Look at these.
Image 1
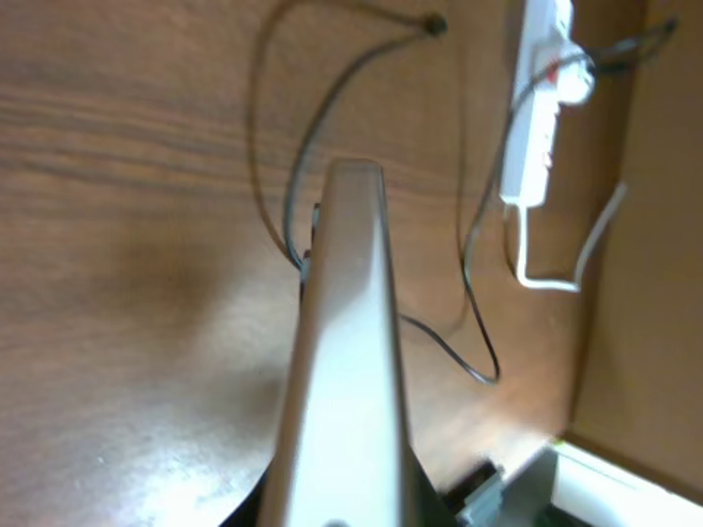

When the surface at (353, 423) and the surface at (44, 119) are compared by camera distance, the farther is the surface at (44, 119).
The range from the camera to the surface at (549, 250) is 61.2 cm.
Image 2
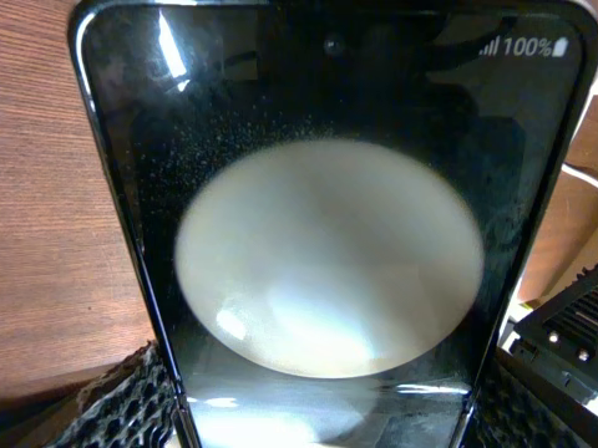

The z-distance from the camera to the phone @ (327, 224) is 6.7 cm.
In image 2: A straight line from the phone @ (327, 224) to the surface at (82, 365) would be 31.3 cm long.
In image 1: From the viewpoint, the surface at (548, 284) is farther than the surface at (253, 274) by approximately 33.6 cm.
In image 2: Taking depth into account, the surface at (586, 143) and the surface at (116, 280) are 58.4 cm apart.
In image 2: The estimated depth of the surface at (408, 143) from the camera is 6.0 cm.
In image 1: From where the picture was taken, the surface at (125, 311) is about 22.9 cm away.
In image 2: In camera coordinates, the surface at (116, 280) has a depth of 28.4 cm.
